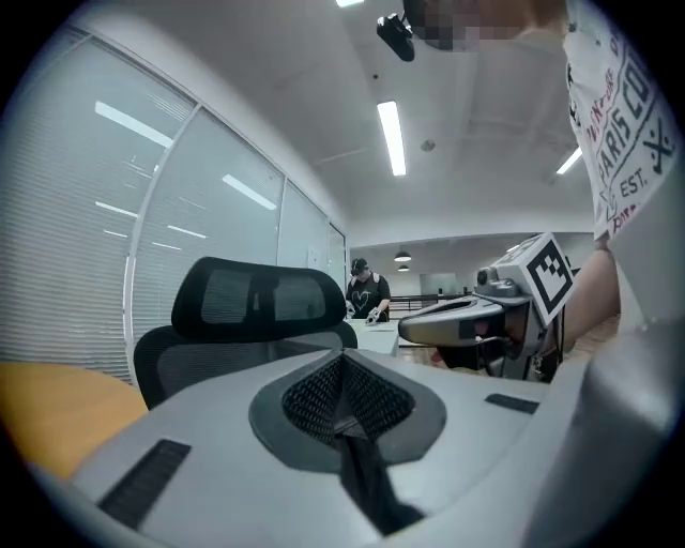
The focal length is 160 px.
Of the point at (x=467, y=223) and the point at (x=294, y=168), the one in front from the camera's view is the point at (x=294, y=168).
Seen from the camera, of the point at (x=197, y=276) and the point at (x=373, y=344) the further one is the point at (x=373, y=344).
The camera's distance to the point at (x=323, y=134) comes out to 6.8 feet.
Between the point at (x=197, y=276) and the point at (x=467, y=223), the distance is 12.5 feet.
